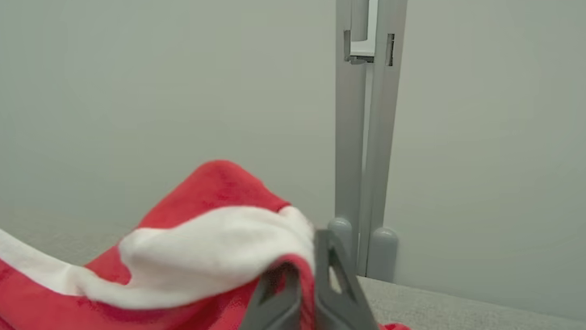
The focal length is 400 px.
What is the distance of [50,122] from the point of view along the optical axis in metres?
0.717

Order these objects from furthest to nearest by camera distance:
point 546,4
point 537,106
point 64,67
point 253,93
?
1. point 64,67
2. point 253,93
3. point 537,106
4. point 546,4

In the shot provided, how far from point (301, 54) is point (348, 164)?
0.156 metres

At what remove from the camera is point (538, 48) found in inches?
16.60

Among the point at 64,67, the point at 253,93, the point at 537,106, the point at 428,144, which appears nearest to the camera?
the point at 537,106

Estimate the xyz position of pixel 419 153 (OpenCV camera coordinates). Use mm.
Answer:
(160, -13, 509)

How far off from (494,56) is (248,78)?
0.301 metres

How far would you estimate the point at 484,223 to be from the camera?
1.692 feet

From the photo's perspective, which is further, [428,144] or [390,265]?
[390,265]

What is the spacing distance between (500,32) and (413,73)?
0.094m

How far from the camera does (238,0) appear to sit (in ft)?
1.706

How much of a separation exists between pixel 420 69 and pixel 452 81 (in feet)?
0.125

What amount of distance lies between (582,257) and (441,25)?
0.341 m

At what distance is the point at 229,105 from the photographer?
584 millimetres

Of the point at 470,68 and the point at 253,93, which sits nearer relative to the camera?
the point at 470,68

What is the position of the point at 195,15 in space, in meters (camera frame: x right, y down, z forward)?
(-0.128, -0.195, 0.546)

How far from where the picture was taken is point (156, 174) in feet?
2.250

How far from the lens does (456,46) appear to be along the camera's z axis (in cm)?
44.7

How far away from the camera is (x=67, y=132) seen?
716 millimetres

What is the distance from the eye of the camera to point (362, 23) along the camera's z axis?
476 millimetres

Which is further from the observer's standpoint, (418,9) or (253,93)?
(253,93)

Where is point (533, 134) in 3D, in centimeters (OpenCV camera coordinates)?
(27.2, -3.4, 45.4)

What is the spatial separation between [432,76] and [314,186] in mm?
222
